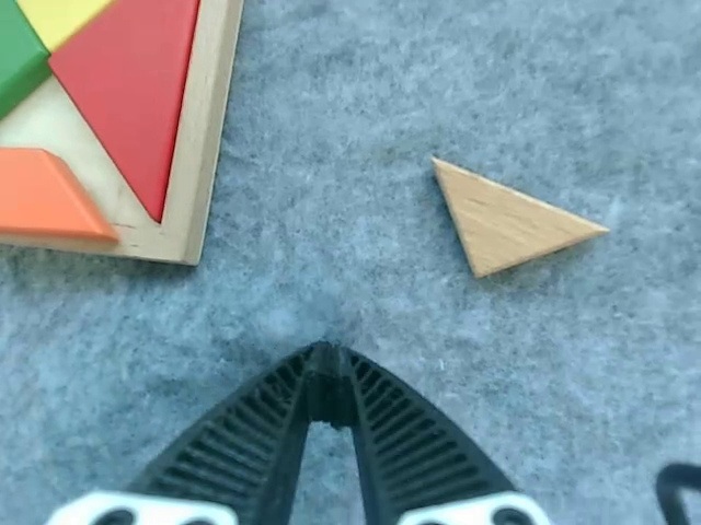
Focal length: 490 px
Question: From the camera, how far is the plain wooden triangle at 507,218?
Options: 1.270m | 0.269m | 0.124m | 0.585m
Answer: 0.124m

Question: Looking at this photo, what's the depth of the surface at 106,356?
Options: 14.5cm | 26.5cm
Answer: 14.5cm

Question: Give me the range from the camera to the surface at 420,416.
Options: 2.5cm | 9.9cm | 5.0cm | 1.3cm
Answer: 9.9cm

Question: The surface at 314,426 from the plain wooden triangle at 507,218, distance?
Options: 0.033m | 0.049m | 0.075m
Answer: 0.075m

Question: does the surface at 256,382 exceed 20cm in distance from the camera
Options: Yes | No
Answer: No

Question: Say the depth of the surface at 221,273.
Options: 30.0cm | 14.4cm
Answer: 14.4cm

